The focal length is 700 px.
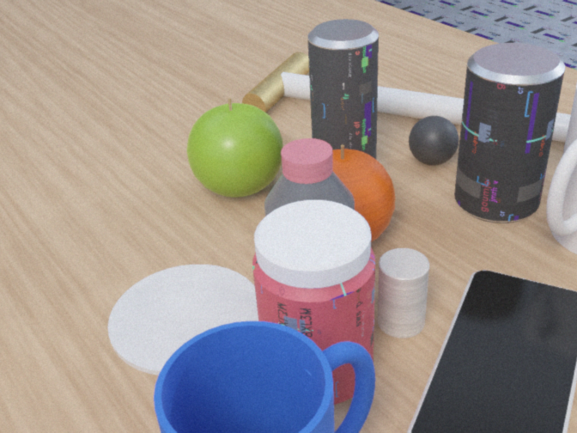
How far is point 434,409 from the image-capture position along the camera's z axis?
386 millimetres

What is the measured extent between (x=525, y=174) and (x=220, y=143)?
0.750 ft

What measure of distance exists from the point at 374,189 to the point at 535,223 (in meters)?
0.141

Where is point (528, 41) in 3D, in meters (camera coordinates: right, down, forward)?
(0.920, -0.670, 2.667)

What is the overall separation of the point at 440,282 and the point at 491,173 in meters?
0.091

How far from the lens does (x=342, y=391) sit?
1.284ft

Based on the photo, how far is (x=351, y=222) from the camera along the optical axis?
14.47 inches

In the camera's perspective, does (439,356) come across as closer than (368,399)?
No

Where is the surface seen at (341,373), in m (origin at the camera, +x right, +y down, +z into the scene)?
(0.029, 0.086, 0.383)

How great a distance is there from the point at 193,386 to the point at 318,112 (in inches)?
11.16

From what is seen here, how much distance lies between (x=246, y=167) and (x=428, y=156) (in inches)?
6.22

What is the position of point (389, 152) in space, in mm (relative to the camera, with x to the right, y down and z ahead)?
(91, -58, 631)

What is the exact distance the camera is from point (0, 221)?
0.576m

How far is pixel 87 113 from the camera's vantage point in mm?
730

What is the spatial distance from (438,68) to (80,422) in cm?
54.7

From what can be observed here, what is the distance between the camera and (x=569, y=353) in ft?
1.357

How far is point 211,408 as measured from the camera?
0.329 metres

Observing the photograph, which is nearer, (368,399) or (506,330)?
(368,399)

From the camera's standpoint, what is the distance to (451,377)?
0.404 metres

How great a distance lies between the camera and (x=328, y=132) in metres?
0.543
